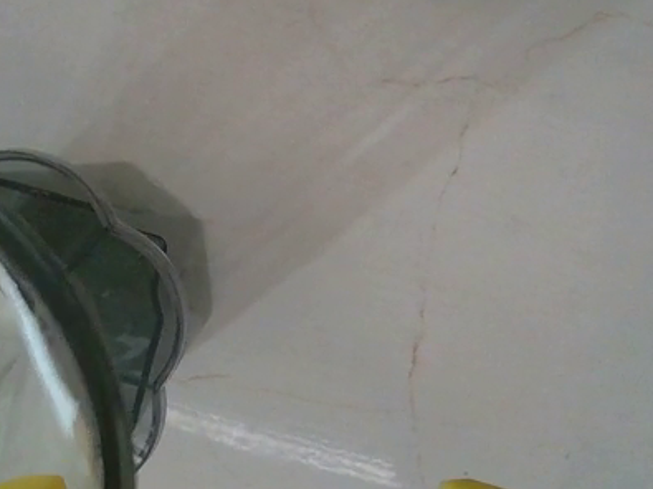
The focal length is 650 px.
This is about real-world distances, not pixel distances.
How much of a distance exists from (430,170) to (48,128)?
151mm

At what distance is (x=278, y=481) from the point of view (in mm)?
270

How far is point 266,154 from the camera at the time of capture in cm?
25.5

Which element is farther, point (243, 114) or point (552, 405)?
point (552, 405)

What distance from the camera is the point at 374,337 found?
26.7 centimetres

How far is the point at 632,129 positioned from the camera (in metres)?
0.27

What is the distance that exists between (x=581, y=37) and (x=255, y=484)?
21.9 centimetres

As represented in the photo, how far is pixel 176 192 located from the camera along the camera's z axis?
25.4 cm

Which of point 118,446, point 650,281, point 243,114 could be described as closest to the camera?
point 118,446

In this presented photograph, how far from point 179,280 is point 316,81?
0.09 m

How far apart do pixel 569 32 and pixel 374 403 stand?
162 mm

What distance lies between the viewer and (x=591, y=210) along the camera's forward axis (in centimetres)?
26.8

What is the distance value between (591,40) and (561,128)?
0.110 feet

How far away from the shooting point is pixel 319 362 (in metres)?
0.27

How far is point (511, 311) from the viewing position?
27.0 cm

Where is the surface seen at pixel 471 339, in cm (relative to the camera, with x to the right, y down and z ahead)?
(5.8, 3.9, 27.0)

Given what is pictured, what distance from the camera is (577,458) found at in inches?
10.99

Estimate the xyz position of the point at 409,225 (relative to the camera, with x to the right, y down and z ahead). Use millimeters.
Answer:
(32, -7, 263)

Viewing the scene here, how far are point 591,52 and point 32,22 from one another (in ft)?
0.70

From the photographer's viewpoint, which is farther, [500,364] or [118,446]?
[500,364]

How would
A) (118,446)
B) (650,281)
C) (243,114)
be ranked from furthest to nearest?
1. (650,281)
2. (243,114)
3. (118,446)

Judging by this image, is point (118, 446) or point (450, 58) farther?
point (450, 58)

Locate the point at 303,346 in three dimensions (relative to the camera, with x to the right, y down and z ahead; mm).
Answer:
(-10, 42, 265)
